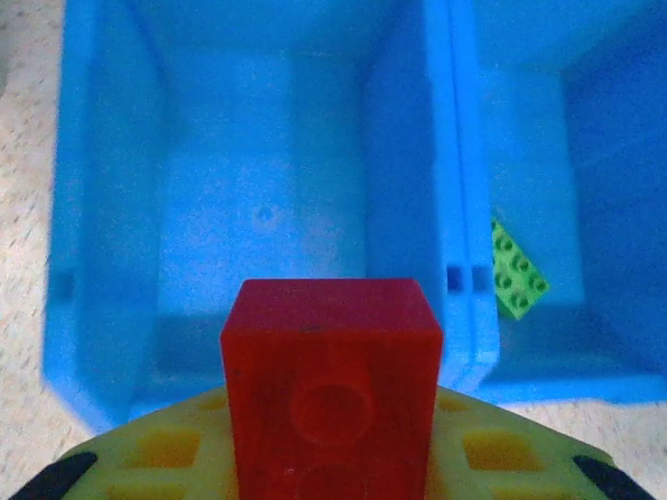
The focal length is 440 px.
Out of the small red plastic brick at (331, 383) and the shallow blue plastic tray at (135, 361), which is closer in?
the small red plastic brick
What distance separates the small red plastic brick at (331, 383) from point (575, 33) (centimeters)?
30.3 centimeters
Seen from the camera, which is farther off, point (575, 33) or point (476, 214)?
point (575, 33)
